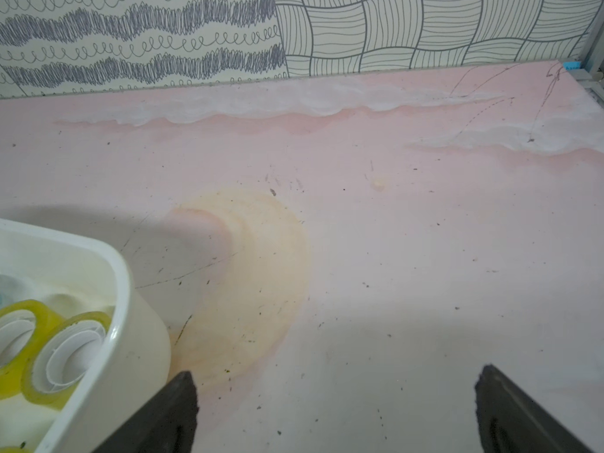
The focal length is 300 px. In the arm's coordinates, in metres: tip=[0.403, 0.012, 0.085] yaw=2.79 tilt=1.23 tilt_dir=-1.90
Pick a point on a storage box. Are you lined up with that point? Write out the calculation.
Storage box: at (121, 276)
Spot straight below the gripper: (344, 432)
Gap right in the picture ≈ -0.099 m
Gap up in the picture ≈ 0.046 m
Picture right, in the arm's axes = (cos(yaw), sin(yaw)) = (cos(2.79), sin(2.79)) = (-0.939, 0.344)
Picture up, in the arm's axes = (-sin(yaw), cos(yaw)) = (-0.344, -0.939)
Move = gap right × picture right + gap up × picture up = -0.099 × (-0.939, 0.344) + 0.046 × (-0.344, -0.939) = (0.077, -0.077) m
New position = tip + move = (0.403, 0.012) + (0.077, -0.077) = (0.480, -0.065) m
Distance to move = √(0.077² + (-0.077)²) = 0.109 m
Lined up (within 0.02 m)? 0.109 ≥ 0.02, so no
